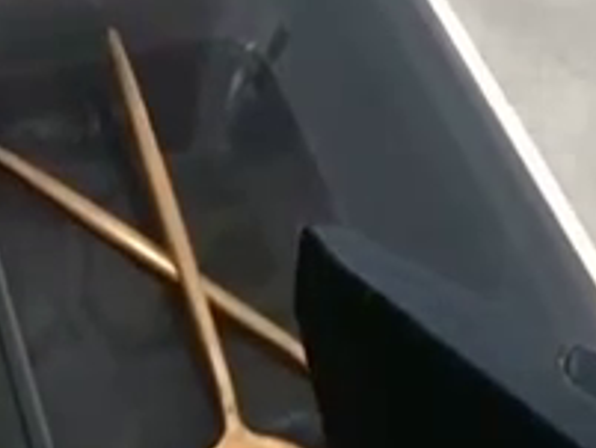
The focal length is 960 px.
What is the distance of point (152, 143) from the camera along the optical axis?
324mm

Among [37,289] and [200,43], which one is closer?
[37,289]

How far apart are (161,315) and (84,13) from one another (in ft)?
0.351

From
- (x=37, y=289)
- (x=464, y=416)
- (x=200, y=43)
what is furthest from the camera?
(x=200, y=43)

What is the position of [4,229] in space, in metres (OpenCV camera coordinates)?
(-0.095, 0.003, 0.306)

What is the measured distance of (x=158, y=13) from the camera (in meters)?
0.343

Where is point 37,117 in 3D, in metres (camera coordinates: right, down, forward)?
(-0.090, -0.036, 0.326)

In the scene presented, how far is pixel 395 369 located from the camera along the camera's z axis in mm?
92

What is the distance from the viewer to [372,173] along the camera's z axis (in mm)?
339

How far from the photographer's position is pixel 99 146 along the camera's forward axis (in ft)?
1.081

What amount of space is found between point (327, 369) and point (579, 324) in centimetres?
17.9

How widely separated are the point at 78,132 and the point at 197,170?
4.3cm

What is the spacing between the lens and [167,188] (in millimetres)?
319

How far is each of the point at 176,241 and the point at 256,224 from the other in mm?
34

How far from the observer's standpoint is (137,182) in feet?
1.074

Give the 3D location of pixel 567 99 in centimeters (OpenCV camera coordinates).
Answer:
(37.7, -18.6, 152.5)

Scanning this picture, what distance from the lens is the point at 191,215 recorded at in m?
0.328

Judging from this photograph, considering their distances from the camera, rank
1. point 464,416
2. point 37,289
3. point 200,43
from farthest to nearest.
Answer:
point 200,43, point 37,289, point 464,416

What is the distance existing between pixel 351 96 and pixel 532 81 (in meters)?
1.239

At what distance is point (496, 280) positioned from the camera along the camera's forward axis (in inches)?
11.87

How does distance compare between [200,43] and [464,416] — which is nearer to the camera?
[464,416]

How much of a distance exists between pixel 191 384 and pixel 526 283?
3.90 inches
